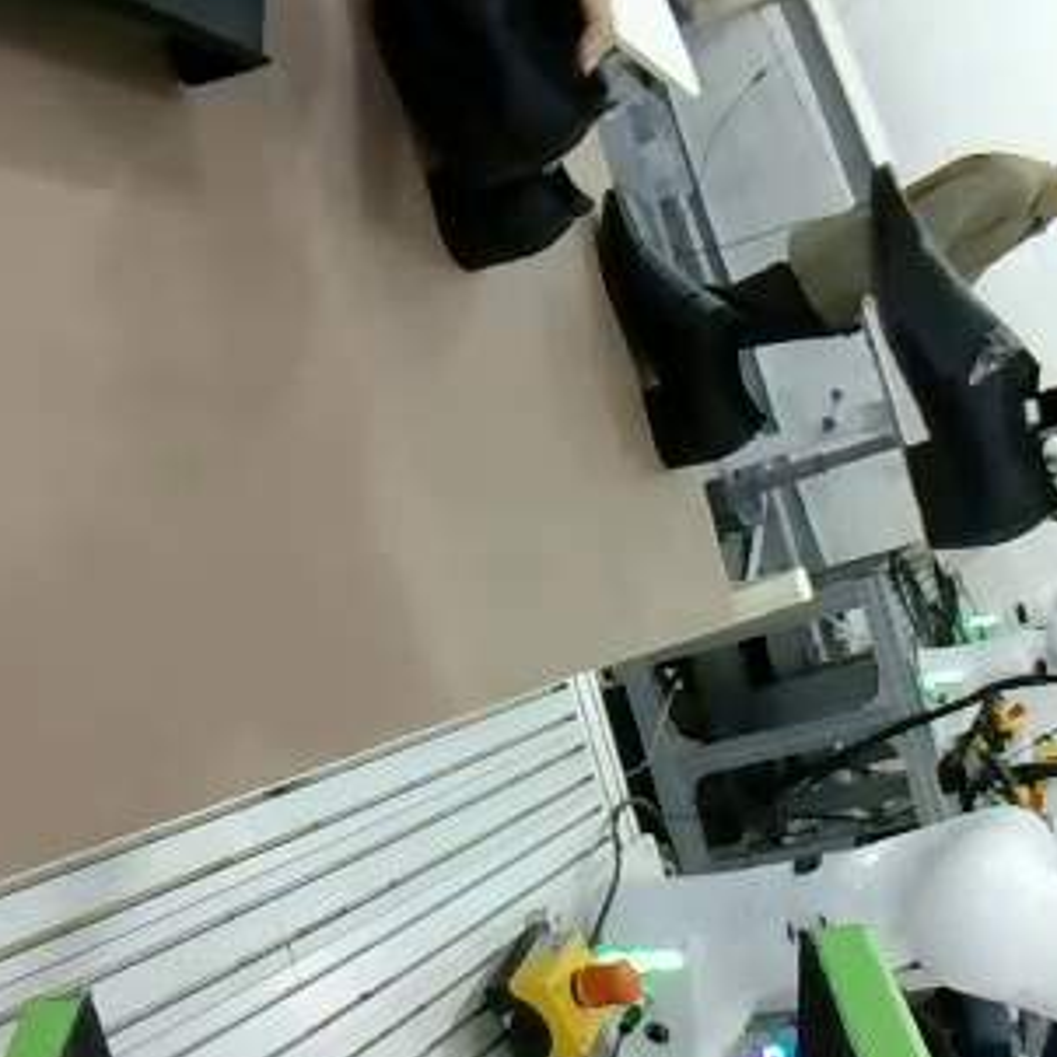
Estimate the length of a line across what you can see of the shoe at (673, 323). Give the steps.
True span ≈ 9.6 cm
Opposite edges: (629, 338), (729, 306)
Span in the image = √((729 − 629)² + (338 − 306)²) = 105 px
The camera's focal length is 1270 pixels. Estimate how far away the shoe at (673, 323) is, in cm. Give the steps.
Depth = focal length × true span ÷ span in the image = 1270 × 9.6 ÷ 105 = 116.1 cm
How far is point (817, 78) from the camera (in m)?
4.033
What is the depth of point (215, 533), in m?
0.598
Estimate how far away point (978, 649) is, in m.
2.698
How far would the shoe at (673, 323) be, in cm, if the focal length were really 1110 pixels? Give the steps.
Depth = focal length × true span ÷ span in the image = 1110 × 9.6 ÷ 105 = 101.5 cm
